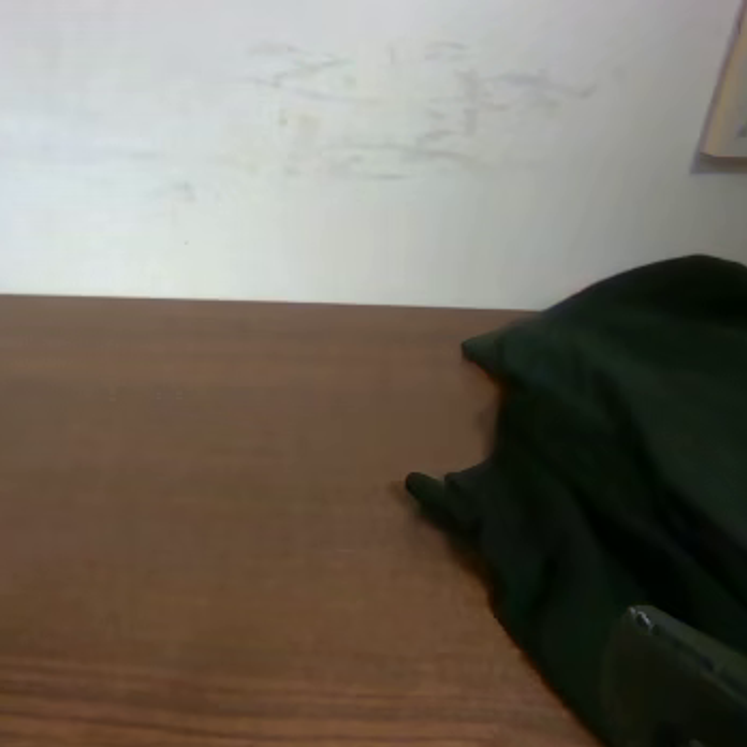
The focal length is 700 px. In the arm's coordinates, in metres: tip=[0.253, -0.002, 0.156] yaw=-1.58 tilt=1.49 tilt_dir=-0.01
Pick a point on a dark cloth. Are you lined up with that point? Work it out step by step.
Dark cloth: pixel (724, 479)
Where the gripper would land if lowered vertically: below the image
Offset right in the image ≈ 0.240 m
Offset up in the image ≈ 0.236 m
Image right, in the arm's axes = (cos(yaw), sin(yaw)) = (cos(-1.58), sin(-1.58)) = (-0.009, -1.000)
Image up, in the arm's axes = (-sin(yaw), cos(yaw)) = (1.000, -0.009)
Move = offset right * image right + offset up * image up = 0.240 * (-0.009, -1.000) + 0.236 * (1.000, -0.009) = (0.234, -0.242) m
Target = tip + move = (0.253, -0.002) + (0.234, -0.242) = (0.487, -0.244) m
Length of the move = sqrt(0.234^2 + (-0.242)^2) = 0.337 m
Lined up (within 0.02 m)? 0.337 >= 0.02, so no
